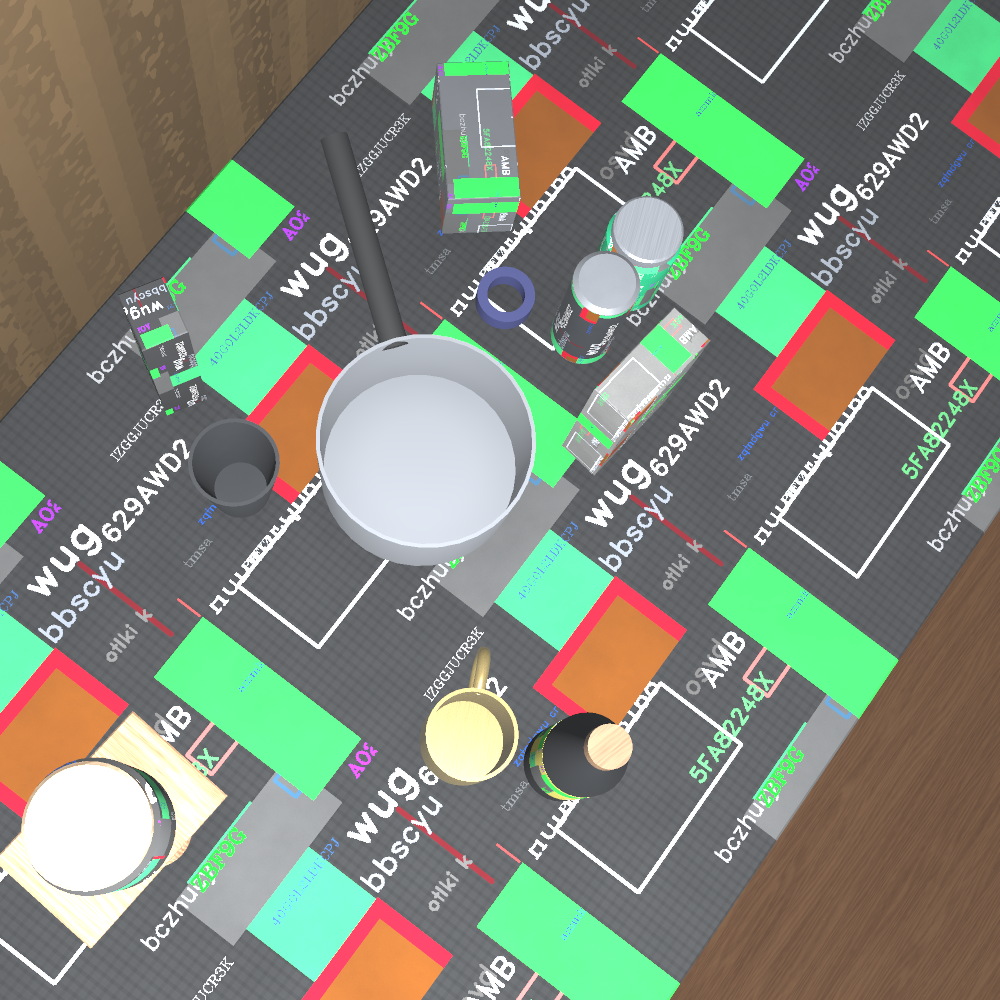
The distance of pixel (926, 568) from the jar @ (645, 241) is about 0.37m.
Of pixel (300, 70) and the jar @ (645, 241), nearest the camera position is the jar @ (645, 241).
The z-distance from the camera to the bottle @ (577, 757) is 1.07m.
